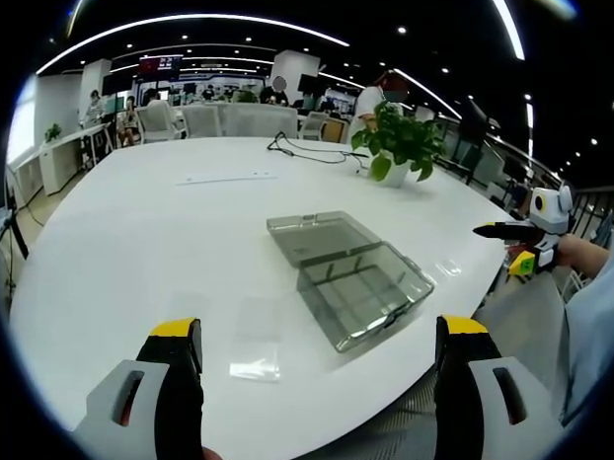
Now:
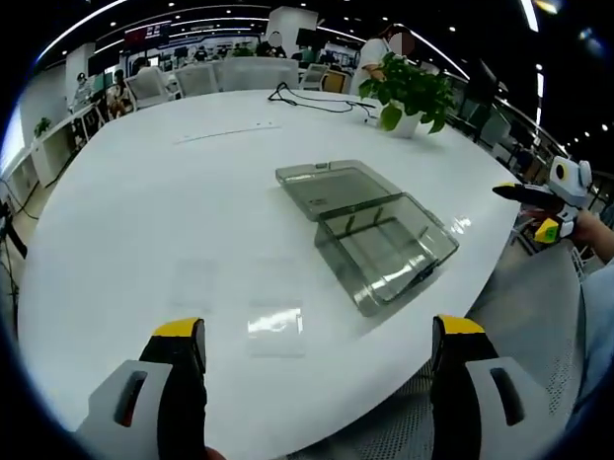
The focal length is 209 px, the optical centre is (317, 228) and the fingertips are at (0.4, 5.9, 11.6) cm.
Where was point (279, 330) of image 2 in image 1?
[259, 363]
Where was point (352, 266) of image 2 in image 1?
[327, 309]
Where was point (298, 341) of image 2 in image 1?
[275, 372]
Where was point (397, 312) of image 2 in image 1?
[371, 349]
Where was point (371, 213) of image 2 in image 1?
[351, 261]
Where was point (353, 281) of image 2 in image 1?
[328, 323]
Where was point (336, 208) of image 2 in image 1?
[316, 256]
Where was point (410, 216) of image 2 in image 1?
[389, 263]
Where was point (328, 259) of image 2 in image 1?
[308, 302]
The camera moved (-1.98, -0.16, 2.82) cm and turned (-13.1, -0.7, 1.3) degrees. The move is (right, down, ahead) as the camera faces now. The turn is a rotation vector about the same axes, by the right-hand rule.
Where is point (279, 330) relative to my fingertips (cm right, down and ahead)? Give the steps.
Match in image 1: (259, 363)
Lens distortion: too large to triangulate
Depth ~ 17.2 cm
Right of the camera ~ -3.4 cm
Down from the camera ~ 9.3 cm
From the fingertips = (right, down, depth) - fingertips = (-3.4, 9.3, 17.2) - (0.4, 5.9, 11.6) = (-3.8, 3.4, 5.6) cm
Is that point where the fingertips would close? no
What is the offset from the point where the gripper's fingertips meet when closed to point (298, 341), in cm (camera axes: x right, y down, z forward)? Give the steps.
Match in image 1: (275, 372)
Lens distortion: too large to triangulate
Depth ~ 16.8 cm
Right of the camera ~ -1.7 cm
Down from the camera ~ 10.1 cm
From the fingertips = (right, down, depth) - fingertips = (-1.7, 10.1, 16.8) - (0.4, 5.9, 11.6) = (-2.1, 4.2, 5.2) cm
Is that point where the fingertips would close? no
